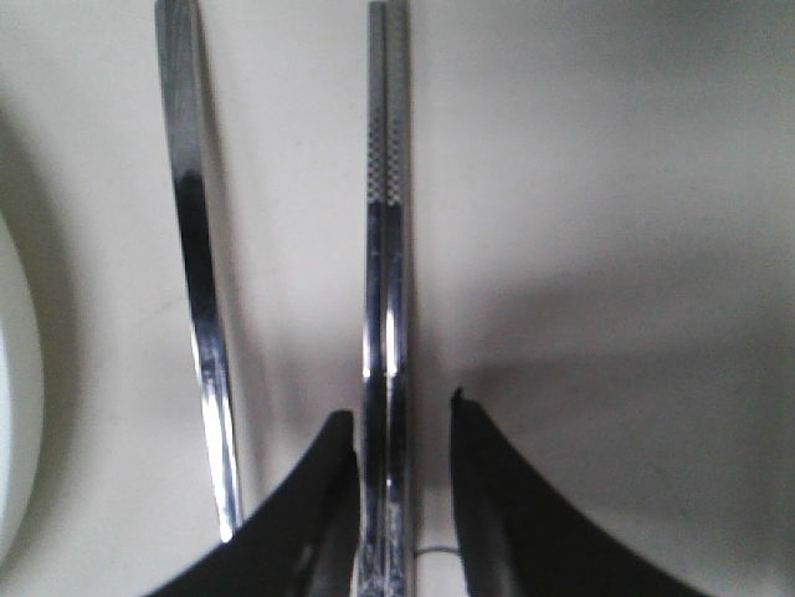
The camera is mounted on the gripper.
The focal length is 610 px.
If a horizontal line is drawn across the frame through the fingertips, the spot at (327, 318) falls above it.
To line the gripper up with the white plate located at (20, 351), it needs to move 85 millimeters to the left.
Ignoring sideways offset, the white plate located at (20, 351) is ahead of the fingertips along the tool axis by 24 millimeters.
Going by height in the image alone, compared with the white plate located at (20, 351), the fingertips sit lower.
